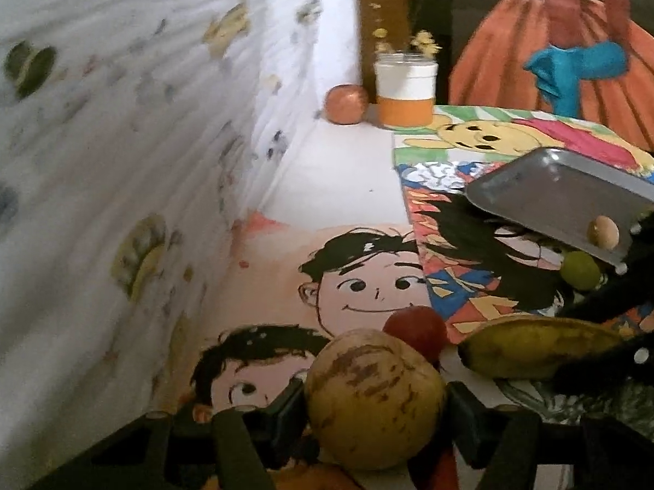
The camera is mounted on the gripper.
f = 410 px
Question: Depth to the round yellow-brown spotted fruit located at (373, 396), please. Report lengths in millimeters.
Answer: About 125 millimeters

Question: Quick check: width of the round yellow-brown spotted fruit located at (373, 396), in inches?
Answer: About 1.9 inches

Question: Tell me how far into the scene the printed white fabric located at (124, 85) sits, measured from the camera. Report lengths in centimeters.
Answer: About 10.1 centimeters

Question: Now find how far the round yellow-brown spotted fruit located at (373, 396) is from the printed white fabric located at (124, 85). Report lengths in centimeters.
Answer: About 13.1 centimeters

